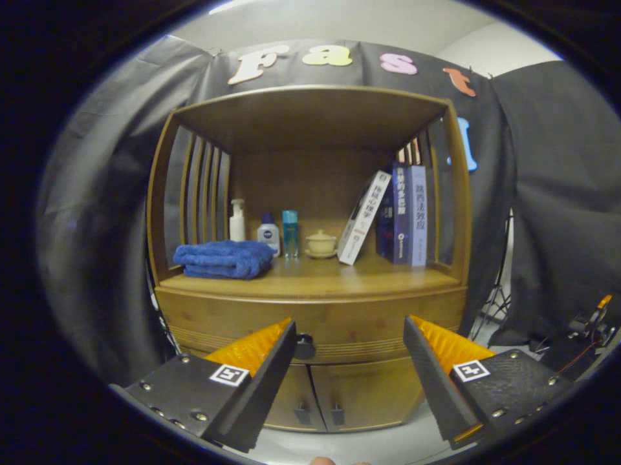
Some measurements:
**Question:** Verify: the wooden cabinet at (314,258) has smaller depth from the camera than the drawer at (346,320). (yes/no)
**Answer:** No.

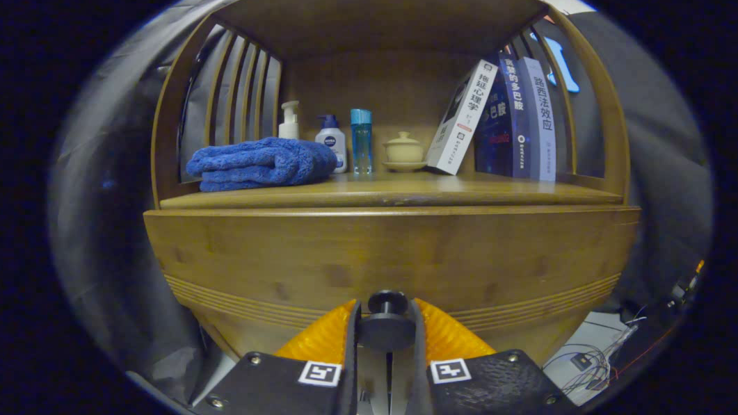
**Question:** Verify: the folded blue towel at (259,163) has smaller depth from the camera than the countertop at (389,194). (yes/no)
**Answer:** No.

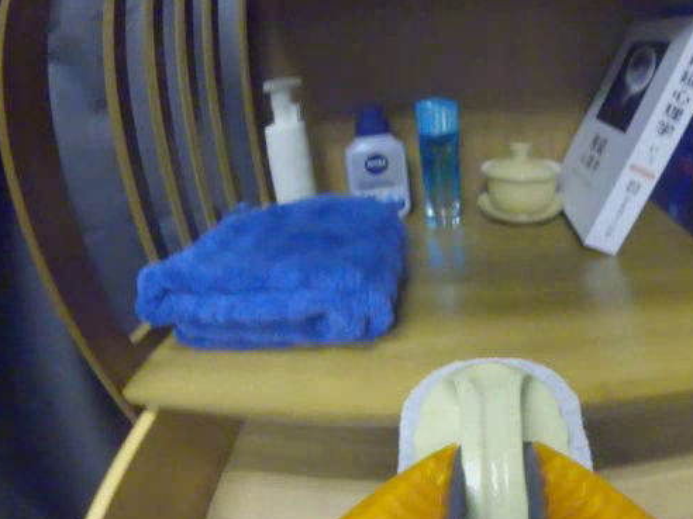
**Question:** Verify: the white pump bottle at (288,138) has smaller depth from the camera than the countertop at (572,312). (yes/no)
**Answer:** No.

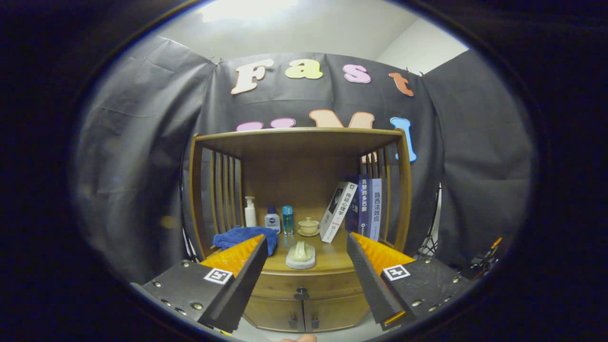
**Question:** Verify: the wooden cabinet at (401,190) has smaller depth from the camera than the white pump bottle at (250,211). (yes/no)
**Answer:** Yes.

